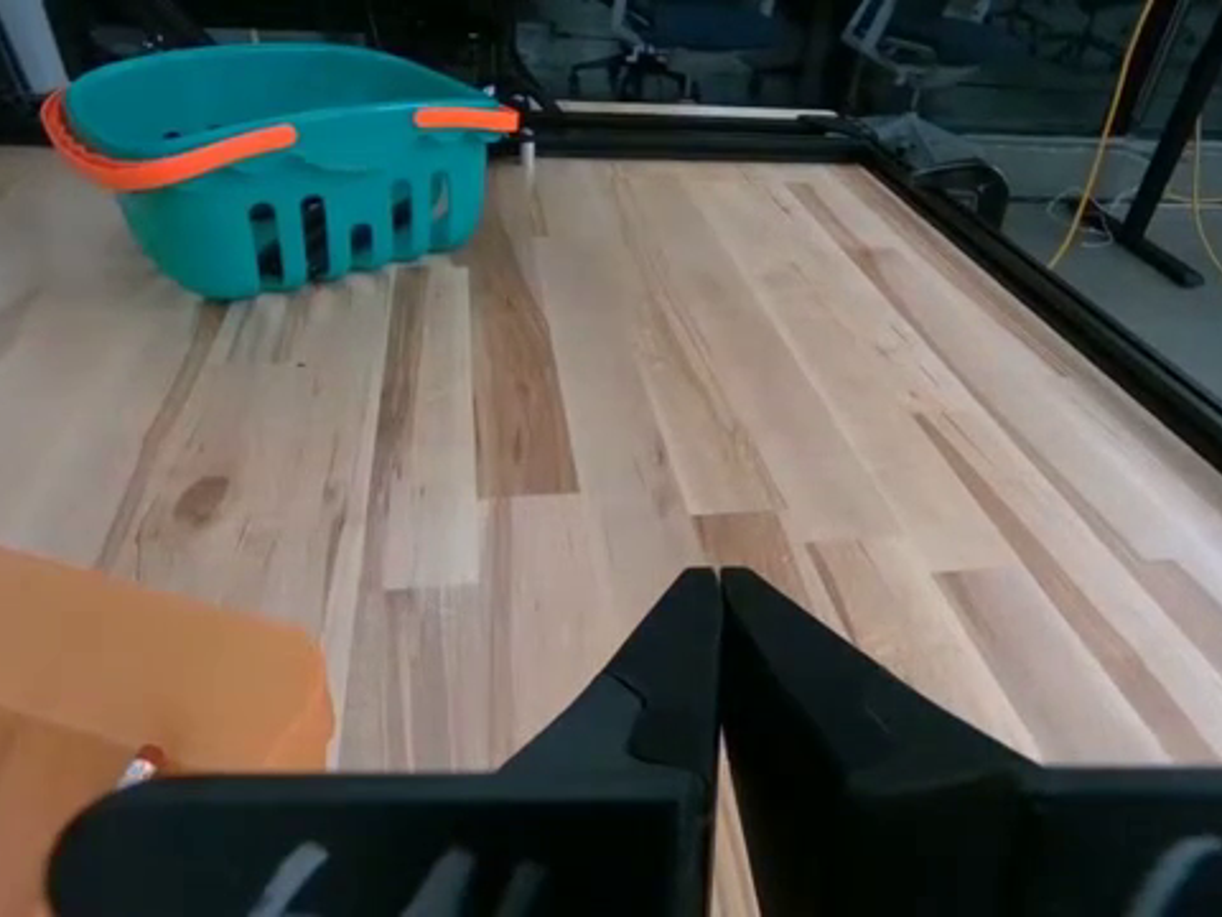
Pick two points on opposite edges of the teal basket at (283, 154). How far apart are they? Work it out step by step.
Actual span ≈ 20.2 cm
Edges: (105, 185), (487, 143)
Apparent span = √((487 − 105)² + (185 − 143)²) = 384 px
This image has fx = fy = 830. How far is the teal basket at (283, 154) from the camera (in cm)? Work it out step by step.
Distance = focal length × actual span / apparent span = 830 × 20.2 / 384 = 43.7 cm
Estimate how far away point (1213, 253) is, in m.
3.090
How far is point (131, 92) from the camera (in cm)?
47.6
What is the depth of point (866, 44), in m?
3.155
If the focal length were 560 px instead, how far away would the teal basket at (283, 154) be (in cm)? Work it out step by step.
Distance = focal length × actual span / apparent span = 560 × 20.2 / 384 = 29.5 cm
